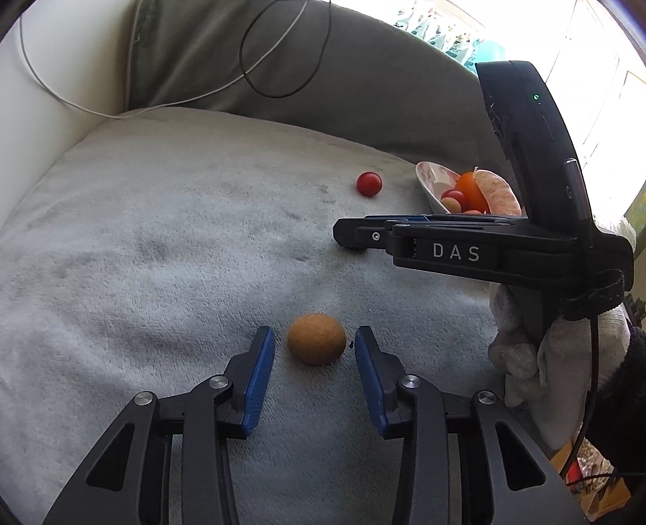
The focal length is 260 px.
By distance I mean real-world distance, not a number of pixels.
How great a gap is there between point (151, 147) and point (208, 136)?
6.4cm

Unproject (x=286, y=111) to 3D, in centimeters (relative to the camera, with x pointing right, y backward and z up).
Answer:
(-5.0, -31.8, 21.4)

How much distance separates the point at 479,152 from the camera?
0.38 m

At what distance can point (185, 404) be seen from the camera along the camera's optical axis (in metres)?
0.07

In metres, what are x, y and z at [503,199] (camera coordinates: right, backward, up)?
(0.203, -0.233, 0.071)

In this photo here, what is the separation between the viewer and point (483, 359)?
0.15 m

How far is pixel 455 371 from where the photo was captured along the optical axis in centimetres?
13.9

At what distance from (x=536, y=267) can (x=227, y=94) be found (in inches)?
14.91

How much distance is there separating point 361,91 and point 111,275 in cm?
36.0

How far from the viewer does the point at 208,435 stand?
2.12 inches

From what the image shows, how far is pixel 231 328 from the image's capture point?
11.7 centimetres

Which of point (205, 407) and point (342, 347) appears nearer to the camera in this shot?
point (205, 407)

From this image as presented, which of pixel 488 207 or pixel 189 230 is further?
pixel 488 207

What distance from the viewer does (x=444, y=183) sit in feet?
1.03

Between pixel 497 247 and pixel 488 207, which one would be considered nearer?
pixel 497 247

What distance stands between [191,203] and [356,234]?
0.12 m

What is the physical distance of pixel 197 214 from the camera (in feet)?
0.52

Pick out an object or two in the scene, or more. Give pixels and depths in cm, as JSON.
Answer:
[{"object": "red tomato", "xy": [368, 184], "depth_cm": 23.8}, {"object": "floral plate", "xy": [429, 177], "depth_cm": 29.5}, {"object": "tan round fruit", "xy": [317, 339], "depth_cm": 11.1}, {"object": "grey cushion", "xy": [173, 261], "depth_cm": 12.9}]
